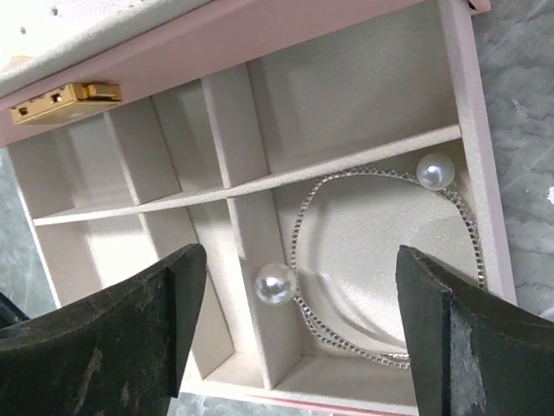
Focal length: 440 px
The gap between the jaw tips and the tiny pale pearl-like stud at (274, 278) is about 2.0 cm.
